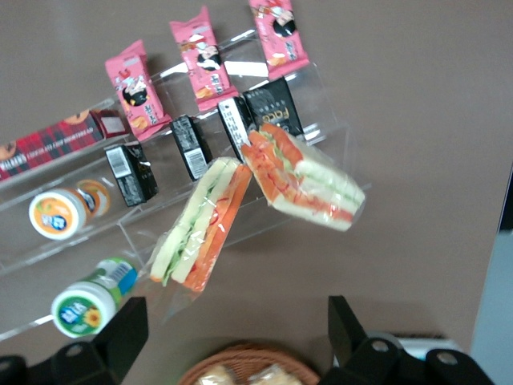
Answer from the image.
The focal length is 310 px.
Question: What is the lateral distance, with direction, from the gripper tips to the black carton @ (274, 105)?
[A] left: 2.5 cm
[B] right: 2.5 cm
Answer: B

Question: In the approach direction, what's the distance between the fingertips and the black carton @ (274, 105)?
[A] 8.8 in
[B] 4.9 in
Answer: A

